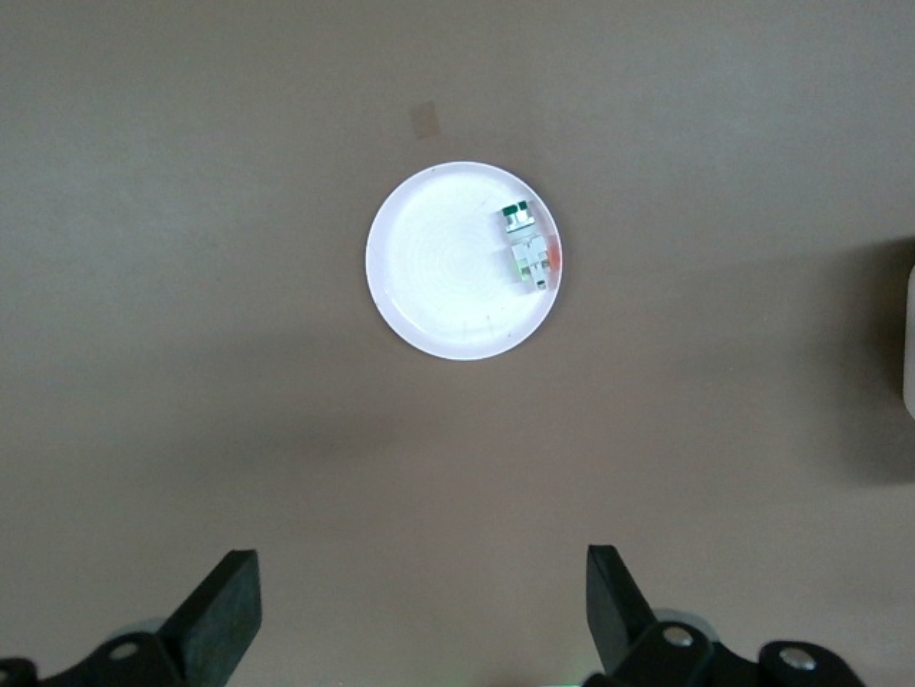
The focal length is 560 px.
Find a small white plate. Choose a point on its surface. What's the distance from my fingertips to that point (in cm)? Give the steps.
Where the fingertips would meet: pixel (427, 559), depth ≈ 16.4 cm
Small white plate: pixel (446, 286), depth ≈ 54.1 cm
Forward = object depth − fingertip depth = 54.1 − 16.4 = 37.7 cm
Right of the fingertips ≈ -0.4 cm
Down from the fingertips ≈ -12.3 cm
Straight-line distance = √(forward² + right² + down²) = √(37.7² + (-0.4)² + (-12.3)²) = 39.7 cm
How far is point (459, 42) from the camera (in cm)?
49.0
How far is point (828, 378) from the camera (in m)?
0.55
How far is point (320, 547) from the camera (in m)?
0.61
